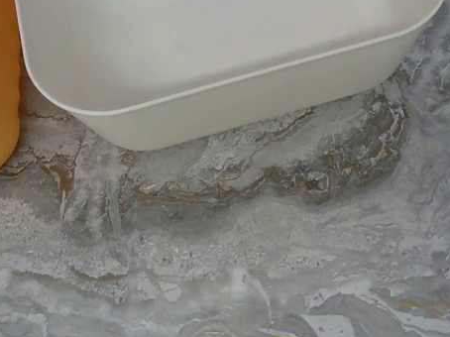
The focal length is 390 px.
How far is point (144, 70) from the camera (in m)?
0.297
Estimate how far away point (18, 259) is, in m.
0.269
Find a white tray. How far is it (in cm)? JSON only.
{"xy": [168, 59], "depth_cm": 29.9}
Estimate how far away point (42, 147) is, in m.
0.288
